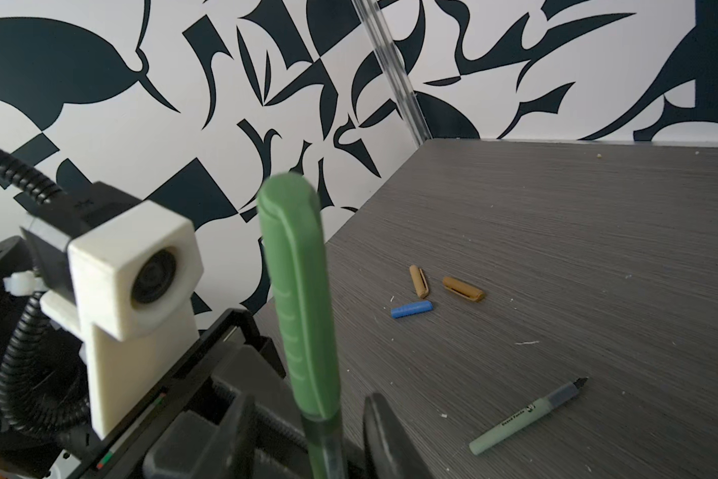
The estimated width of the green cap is 1.2 centimetres.
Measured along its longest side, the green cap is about 5.9 centimetres.
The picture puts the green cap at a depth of 6.4 centimetres.
